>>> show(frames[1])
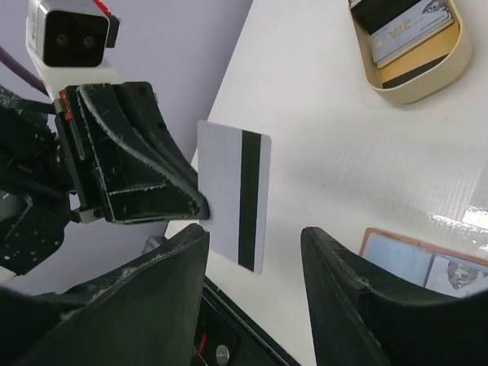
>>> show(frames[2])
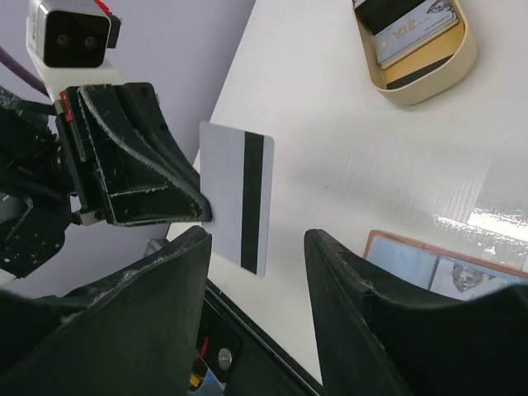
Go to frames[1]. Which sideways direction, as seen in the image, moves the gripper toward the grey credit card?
right
